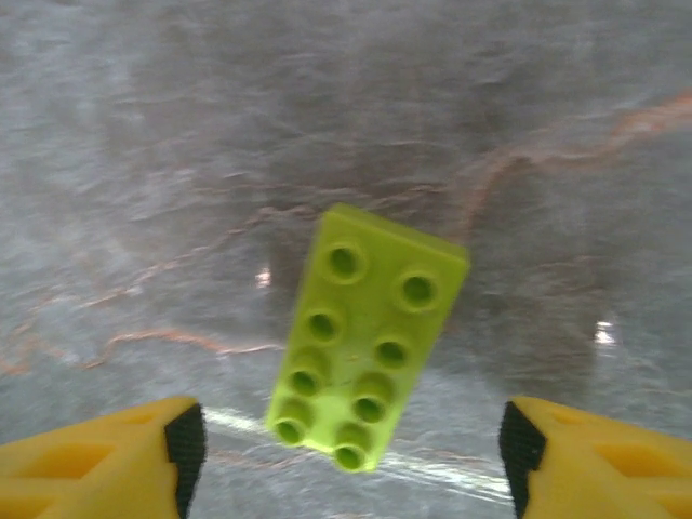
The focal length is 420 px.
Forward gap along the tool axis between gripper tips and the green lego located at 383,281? About 0.4 inches along the axis.
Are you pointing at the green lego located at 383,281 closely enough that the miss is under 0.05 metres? yep
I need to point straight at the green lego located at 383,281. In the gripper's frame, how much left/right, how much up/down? It's 0.3 inches to the right and 1.1 inches up in the gripper's frame.
